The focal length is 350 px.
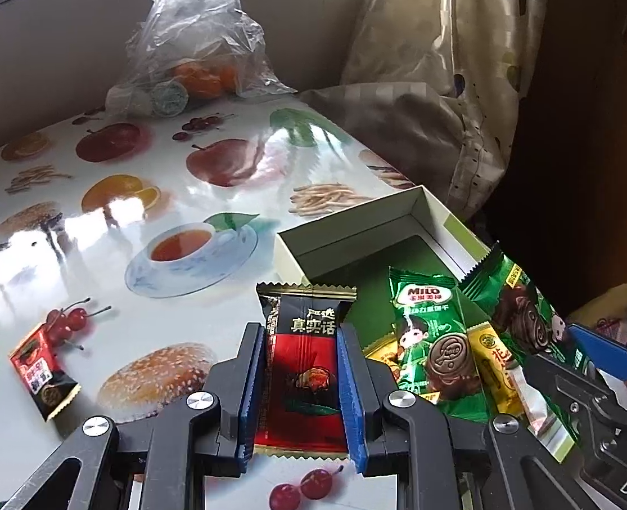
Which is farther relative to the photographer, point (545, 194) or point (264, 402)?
point (545, 194)

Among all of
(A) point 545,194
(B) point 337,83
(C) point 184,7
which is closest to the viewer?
(C) point 184,7

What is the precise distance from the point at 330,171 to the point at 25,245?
30.6 centimetres

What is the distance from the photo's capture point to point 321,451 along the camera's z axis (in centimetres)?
9.7

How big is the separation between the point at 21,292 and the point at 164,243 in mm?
133

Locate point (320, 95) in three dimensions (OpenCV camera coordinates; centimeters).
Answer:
(1.6, -30.4, 61.4)

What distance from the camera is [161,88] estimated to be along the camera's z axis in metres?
0.359

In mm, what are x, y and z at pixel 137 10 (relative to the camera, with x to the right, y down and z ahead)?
(-246, -347, 353)

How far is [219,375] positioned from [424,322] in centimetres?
15.1

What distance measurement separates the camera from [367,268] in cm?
26.9

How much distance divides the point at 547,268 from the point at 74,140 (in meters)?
1.091

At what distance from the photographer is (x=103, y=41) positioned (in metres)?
0.352

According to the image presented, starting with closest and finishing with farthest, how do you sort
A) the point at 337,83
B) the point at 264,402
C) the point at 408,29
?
the point at 264,402
the point at 408,29
the point at 337,83

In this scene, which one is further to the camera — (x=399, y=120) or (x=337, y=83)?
(x=337, y=83)

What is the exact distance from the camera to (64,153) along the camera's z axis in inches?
12.40

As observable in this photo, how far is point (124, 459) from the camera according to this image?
2.33 inches

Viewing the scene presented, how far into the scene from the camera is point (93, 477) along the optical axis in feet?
0.154

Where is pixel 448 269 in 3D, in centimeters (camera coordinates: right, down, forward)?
(11.5, 1.3, 28.0)

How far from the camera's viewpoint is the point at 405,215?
1.024 ft

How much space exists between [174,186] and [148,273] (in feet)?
0.336

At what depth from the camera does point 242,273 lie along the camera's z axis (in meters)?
0.252

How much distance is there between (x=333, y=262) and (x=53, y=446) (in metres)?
0.241
